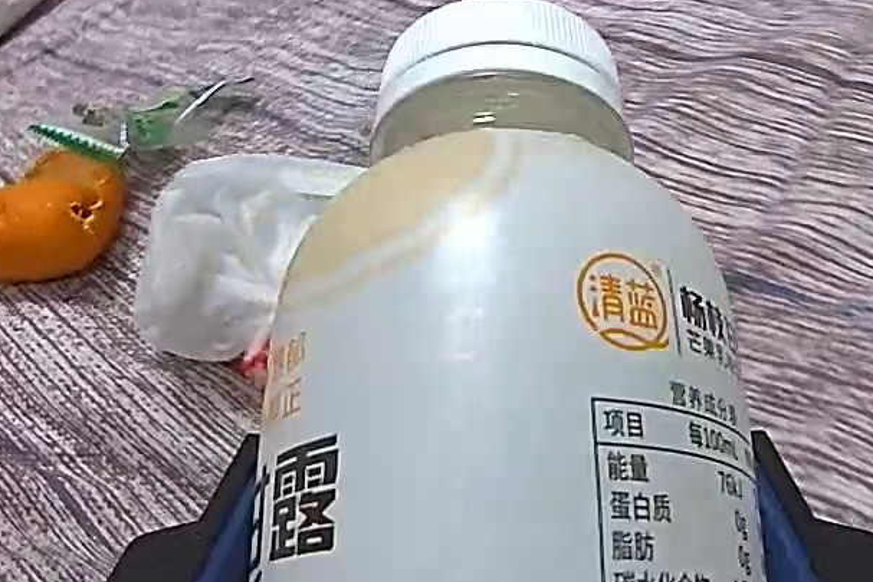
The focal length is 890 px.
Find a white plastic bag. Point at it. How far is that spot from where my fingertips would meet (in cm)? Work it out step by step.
Where the fingertips would meet: at (520, 476), depth ≈ 12.9 cm
White plastic bag: at (232, 222), depth ≈ 26.0 cm
Ahead = object depth - fingertip depth = 26.0 - 12.9 = 13.1 cm
Right of the fingertips ≈ -8.6 cm
Down from the fingertips ≈ -4.0 cm
Distance = sqrt(ahead^2 + right^2 + down^2) = sqrt(13.1^2 + (-8.6)^2 + (-4.0)^2) = 16.2 cm
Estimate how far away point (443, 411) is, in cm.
8.5
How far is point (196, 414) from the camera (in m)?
0.264
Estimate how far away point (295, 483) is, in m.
0.088
